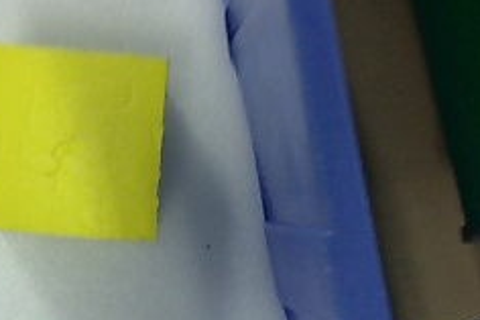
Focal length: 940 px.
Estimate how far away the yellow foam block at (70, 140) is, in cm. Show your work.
Actual size ≈ 6.1 cm
Endpoints: (64, 235), (77, 52)
Size in the image = √((77 - 64)² + (235 - 52)²) = 183 px
Depth = focal length · actual size / size in the image = 940 · 6.1 / 183 = 31.3 cm
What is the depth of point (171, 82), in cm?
36.7
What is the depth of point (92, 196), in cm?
31.2
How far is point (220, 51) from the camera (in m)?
0.367
